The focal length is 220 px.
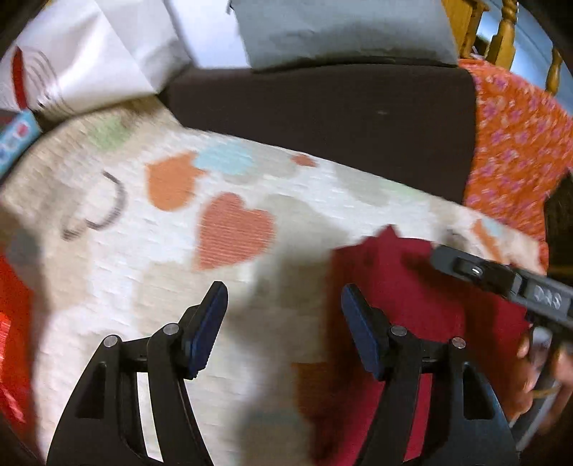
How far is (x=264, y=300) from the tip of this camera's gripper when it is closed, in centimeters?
7.5

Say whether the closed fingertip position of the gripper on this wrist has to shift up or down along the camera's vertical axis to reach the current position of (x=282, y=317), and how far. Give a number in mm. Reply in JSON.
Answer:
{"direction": "down", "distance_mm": 41}

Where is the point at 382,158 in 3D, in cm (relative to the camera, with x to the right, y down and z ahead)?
(16.9, -13.1, 33.5)

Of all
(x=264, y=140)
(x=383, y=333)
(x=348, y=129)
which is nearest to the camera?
(x=383, y=333)

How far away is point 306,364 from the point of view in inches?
6.76

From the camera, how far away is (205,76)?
312mm

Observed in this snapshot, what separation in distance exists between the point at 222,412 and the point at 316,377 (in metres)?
0.088

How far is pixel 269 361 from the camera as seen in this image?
0.168 m

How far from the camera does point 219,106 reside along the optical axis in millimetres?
330

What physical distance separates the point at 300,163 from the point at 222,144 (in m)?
0.128

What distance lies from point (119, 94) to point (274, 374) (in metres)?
0.466

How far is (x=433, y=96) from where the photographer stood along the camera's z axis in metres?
0.233

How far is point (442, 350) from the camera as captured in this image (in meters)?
0.063

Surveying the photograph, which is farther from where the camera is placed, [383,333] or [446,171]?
[446,171]

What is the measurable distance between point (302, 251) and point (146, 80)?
0.385 meters

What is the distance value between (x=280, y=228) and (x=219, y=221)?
6.8cm

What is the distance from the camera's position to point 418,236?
26.7 centimetres

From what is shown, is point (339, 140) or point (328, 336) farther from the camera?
point (339, 140)

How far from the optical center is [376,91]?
0.264m

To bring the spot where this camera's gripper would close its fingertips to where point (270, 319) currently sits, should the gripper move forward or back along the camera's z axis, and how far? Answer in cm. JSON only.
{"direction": "forward", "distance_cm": 5.9}

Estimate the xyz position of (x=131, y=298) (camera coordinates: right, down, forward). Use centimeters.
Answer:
(-14.6, 6.1, 17.0)

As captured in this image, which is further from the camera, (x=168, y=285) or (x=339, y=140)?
(x=339, y=140)

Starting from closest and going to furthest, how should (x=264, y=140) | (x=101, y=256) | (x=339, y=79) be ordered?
(x=101, y=256), (x=339, y=79), (x=264, y=140)

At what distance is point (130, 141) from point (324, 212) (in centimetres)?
35.5

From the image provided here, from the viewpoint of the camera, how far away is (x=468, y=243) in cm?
27.7

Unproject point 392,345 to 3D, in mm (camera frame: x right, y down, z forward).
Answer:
(41, 42, 69)

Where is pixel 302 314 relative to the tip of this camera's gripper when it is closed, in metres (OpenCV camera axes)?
(0.018, 0.039, 0.066)
